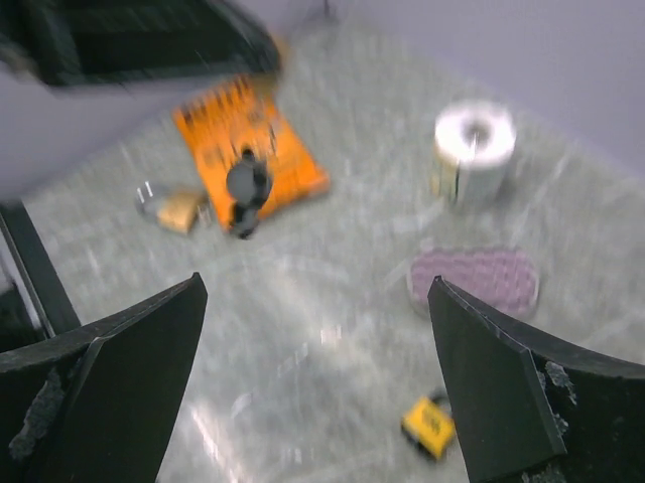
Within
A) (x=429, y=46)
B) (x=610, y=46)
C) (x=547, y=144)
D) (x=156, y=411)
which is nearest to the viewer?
(x=156, y=411)

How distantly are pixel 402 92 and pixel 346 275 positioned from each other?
0.36 metres

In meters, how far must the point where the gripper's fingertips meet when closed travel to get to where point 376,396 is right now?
0.34

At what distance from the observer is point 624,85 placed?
1.601ft

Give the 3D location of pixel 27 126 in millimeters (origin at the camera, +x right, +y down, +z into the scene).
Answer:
(-473, -177, 614)

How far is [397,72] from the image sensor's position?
711mm

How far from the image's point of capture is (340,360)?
1.538 ft

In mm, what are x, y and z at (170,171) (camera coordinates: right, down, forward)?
(-261, -111, 647)

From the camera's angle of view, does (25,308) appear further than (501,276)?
Yes

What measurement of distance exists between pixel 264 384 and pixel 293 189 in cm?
27.0

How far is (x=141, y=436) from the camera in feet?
0.33

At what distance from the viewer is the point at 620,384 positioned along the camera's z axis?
52mm

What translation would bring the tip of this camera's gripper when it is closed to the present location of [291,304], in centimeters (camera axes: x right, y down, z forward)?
(-4.4, 6.5, 36.1)

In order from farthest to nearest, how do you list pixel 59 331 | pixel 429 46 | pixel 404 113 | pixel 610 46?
pixel 429 46 → pixel 404 113 → pixel 59 331 → pixel 610 46

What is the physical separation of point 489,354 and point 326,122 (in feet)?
2.03

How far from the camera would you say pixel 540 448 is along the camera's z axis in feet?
0.23

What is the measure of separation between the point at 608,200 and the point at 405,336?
34.2 cm

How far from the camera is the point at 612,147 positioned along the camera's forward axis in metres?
0.55

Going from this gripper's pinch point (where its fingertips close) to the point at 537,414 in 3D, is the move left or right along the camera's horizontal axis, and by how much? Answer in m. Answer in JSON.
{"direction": "right", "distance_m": 0.043}

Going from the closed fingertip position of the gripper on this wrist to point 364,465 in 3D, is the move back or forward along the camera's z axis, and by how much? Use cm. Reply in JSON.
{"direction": "forward", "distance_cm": 26.2}

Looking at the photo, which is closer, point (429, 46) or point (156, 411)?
point (156, 411)

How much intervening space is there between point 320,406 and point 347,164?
0.35 m

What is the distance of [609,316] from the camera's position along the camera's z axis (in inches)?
18.17

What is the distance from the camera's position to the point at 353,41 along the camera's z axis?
76.9 cm

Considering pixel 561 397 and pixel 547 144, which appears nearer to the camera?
pixel 561 397

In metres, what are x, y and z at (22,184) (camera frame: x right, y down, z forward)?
(-0.521, -0.093, 0.665)

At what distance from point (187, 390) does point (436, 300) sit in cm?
41.9
